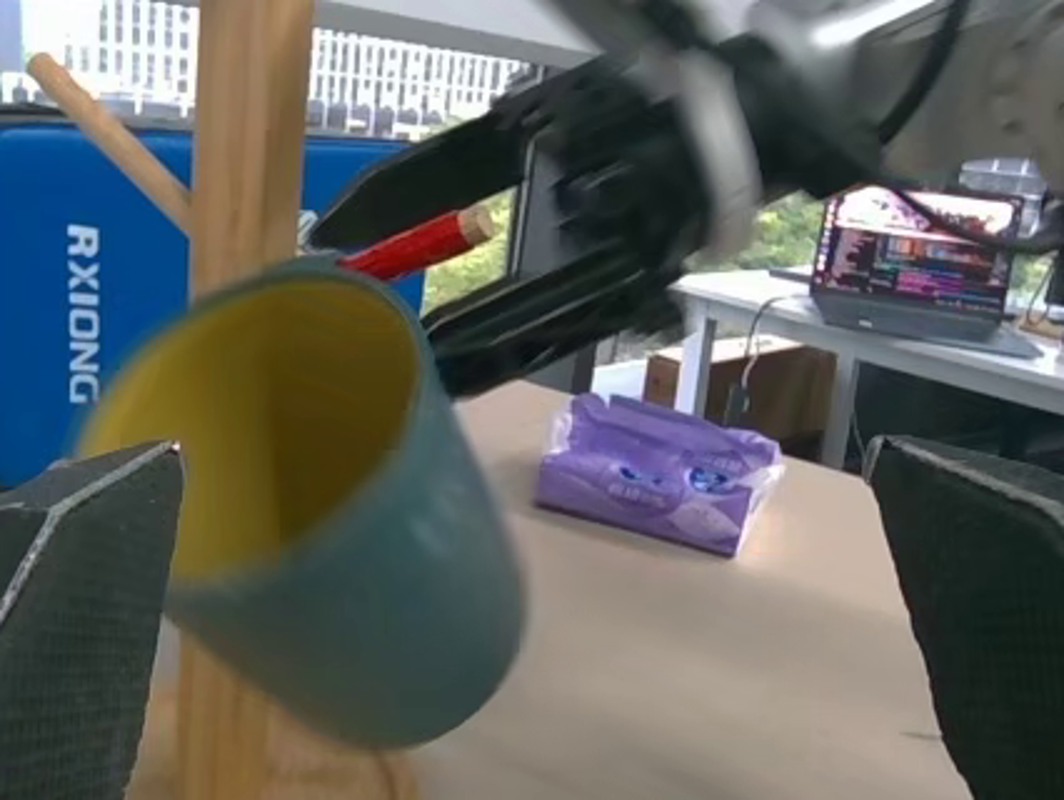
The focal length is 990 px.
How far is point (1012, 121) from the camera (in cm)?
26.9
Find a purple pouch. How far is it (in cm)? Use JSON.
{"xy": [653, 471], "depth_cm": 55.2}
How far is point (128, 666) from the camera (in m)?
0.09
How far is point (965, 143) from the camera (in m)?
0.28
